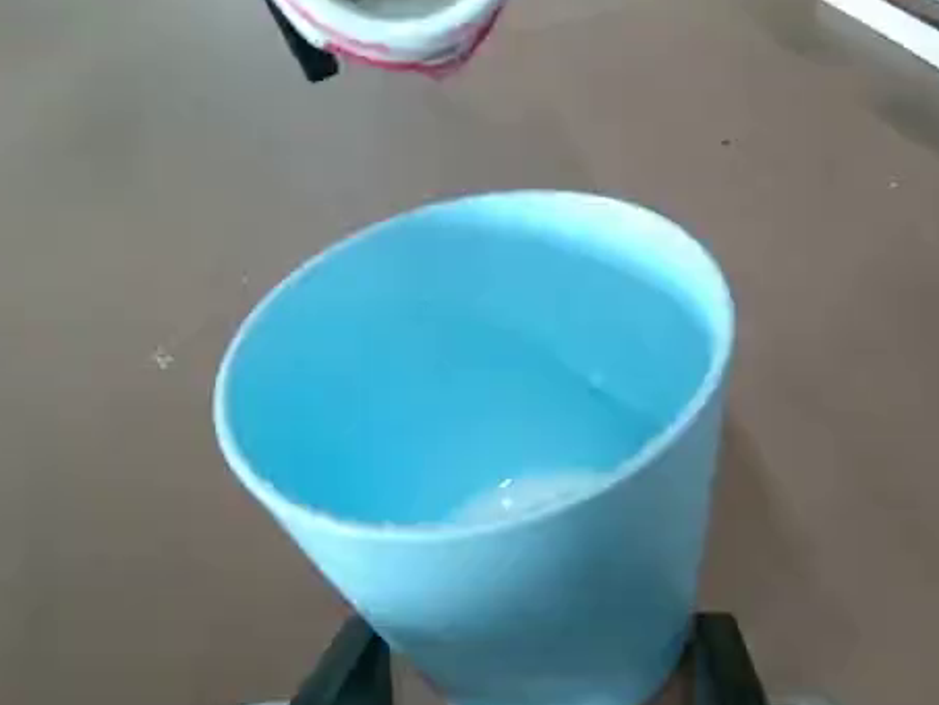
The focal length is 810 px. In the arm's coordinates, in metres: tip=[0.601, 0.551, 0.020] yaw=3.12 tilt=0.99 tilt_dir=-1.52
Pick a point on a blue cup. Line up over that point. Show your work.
Blue cup: at (527, 585)
Where the gripper would land: (557, 673)
Gap right in the picture ≈ 0.007 m (measured in the arm's xy plane; from this camera angle, the point appears left of the landing spot)
Gap up in the picture ≈ -0.024 m (measured in the arm's xy plane; from this camera angle, the point appears above the landing spot)
Picture right, in the arm's axes = (cos(yaw), sin(yaw)) = (cos(3.12), sin(3.12)) = (-1.000, 0.022)
Picture up, in the arm's axes = (-sin(yaw), cos(yaw)) = (-0.022, -1.000)
Move = gap right · picture right + gap up · picture up = 0.007 · (-1.000, 0.022) + (-0.024) · (-0.022, -1.000) = (-0.006, 0.024) m
Target = tip + move = (0.601, 0.551) + (-0.006, 0.024) = (0.595, 0.575) m
Distance to move = √((-0.006)² + 0.024²) = 0.025 m
Already lined up (within 0.02 m)? 0.025 ≥ 0.02, so no
